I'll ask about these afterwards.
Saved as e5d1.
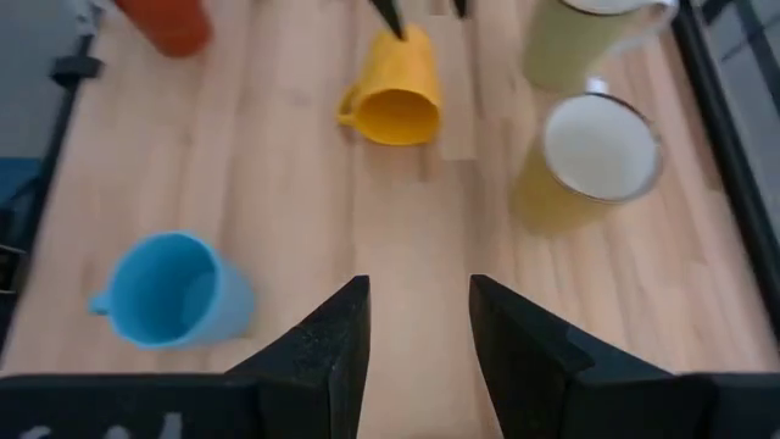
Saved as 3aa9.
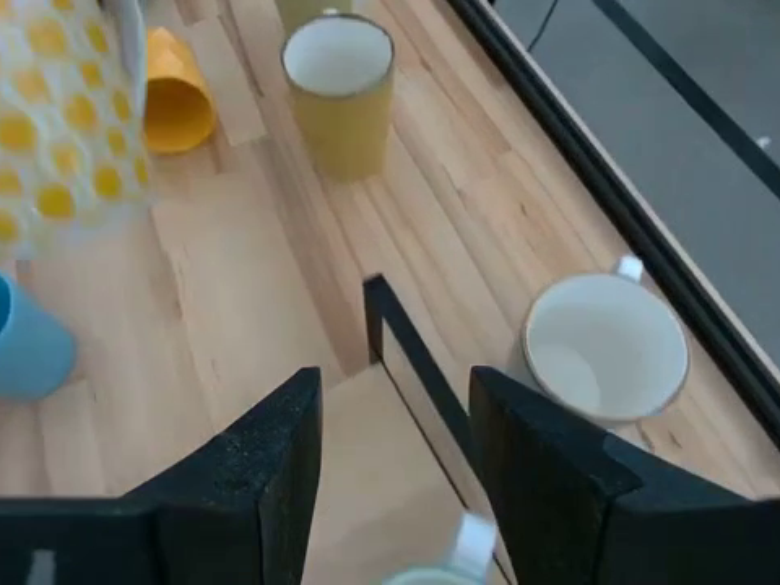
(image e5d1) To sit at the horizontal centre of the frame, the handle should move left.
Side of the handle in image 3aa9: right.
